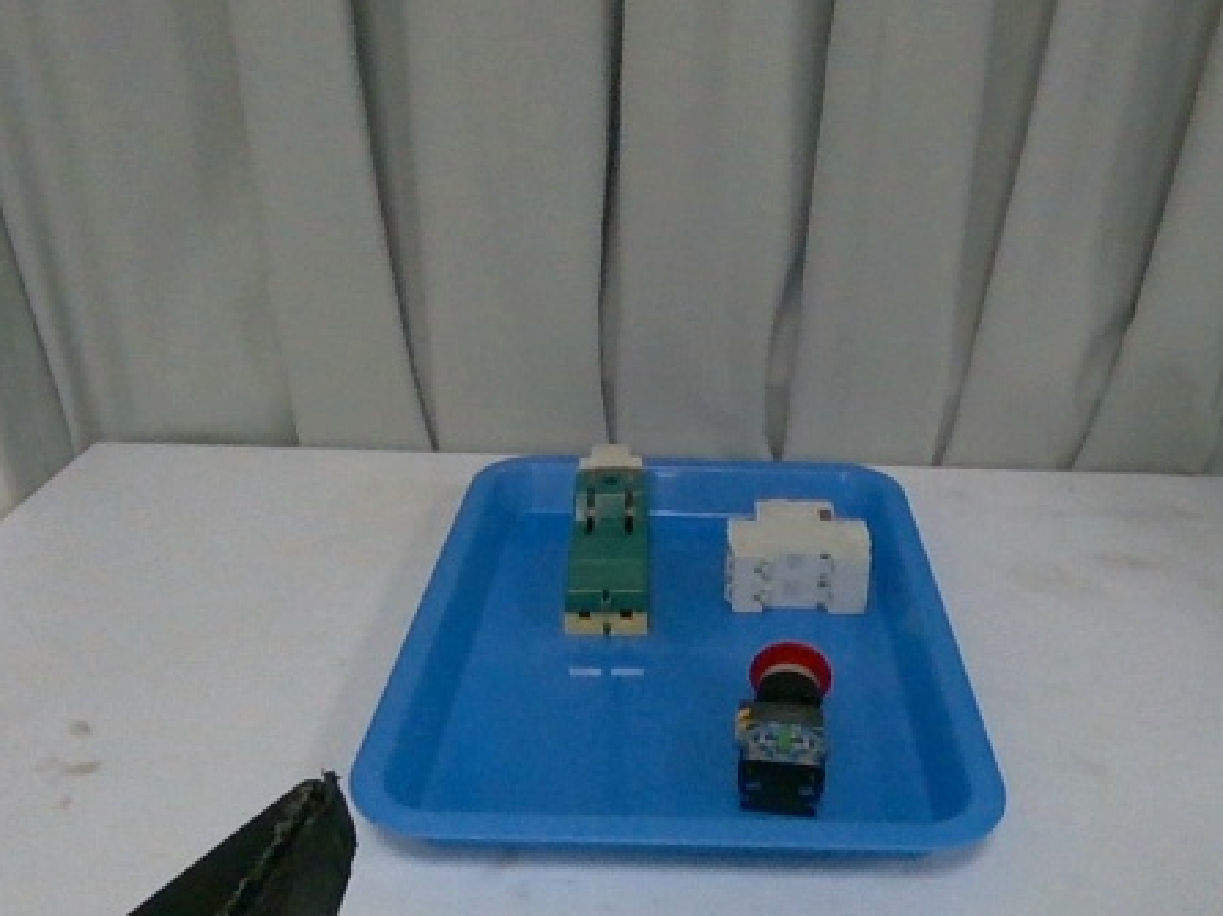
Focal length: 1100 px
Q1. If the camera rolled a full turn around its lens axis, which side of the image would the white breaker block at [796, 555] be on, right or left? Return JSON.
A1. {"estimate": "right"}

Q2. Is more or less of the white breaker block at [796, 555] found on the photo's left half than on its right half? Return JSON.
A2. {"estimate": "less"}

